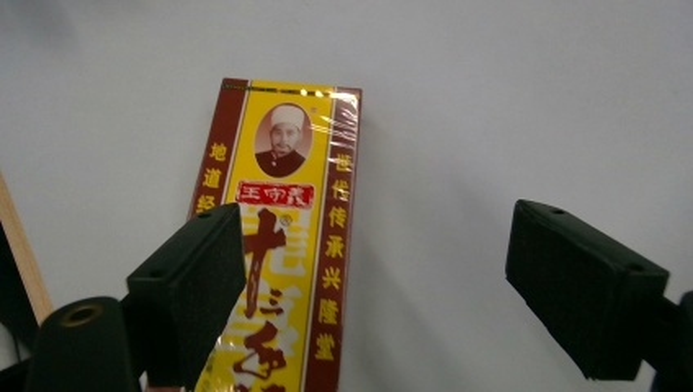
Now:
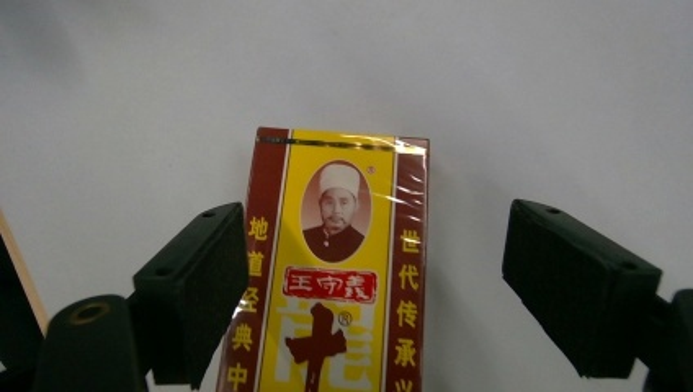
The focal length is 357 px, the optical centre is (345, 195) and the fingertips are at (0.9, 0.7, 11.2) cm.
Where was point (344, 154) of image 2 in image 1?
[292, 98]
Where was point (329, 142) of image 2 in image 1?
[280, 90]
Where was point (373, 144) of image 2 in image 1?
[316, 91]
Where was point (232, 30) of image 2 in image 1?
[210, 17]
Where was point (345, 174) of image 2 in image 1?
[292, 113]
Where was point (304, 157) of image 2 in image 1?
[260, 100]
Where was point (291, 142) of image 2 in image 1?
[250, 89]
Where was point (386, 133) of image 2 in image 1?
[327, 84]
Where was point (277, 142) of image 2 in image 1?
[238, 89]
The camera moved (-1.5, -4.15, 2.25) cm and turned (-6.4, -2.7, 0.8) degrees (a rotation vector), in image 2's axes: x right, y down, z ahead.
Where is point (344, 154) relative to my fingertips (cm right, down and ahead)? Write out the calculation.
Same point in image 1: (292, 98)
Lens distortion: small
Corrected for the turn = (292, 98) rotated by (6.4, 2.7, -0.8) degrees = (306, 55)
Shift in y = 55 - 154 = -99 px
Pixels from centre = 55 - 195 = -140 px
Depth = (focal length × move down - pixels from centre × move ahead) / shift = (357 × (-4.15) - (-140) × 2.25) / (-99) = (-1481.55 - (-315)) / (-99) = -1166.55 / (-99) = 11.8 cm
Right of the camera = (x - centre x) × depth / focal length = (344 - 345) × 11.8 / 357 = 0.0 cm
Down from the camera = (y - centre y) × depth / focal length = (154 - 195) × 11.8 / 357 = -1.4 cm
Offset = (right, down, depth) - fingertips = (0.0, -1.4, 11.8) - (0.9, 0.7, 11.2) = (-0.9, -2.1, 0.6) cm
Would the fingertips close on that exact spot? maybe
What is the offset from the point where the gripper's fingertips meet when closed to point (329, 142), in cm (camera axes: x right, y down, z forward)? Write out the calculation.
Same point in image 1: (280, 90)
Lens distortion: small
Corrected for the turn = (280, 90) rotated by (6.4, 2.7, -0.8) degrees = (293, 47)
Shift in y = 47 - 142 = -95 px
Pixels from centre = 47 - 195 = -148 px
Depth = (focal length × move down - pixels from centre × move ahead) / shift = (357 × (-4.15) - (-148) × 2.25) / (-95) = (-1481.55 - (-333)) / (-95) = -1148.55 / (-95) = 12.1 cm
Right of the camera = (x - centre x) × depth / focal length = (329 - 345) × 12.1 / 357 = -0.5 cm
Down from the camera = (y - centre y) × depth / focal length = (142 - 195) × 12.1 / 357 = -1.8 cm
Offset = (right, down, depth) - fingertips = (-0.5, -1.8, 12.1) - (0.9, 0.7, 11.2) = (-1.4, -2.5, 0.9) cm
Would the fingertips close on that exact spot? no
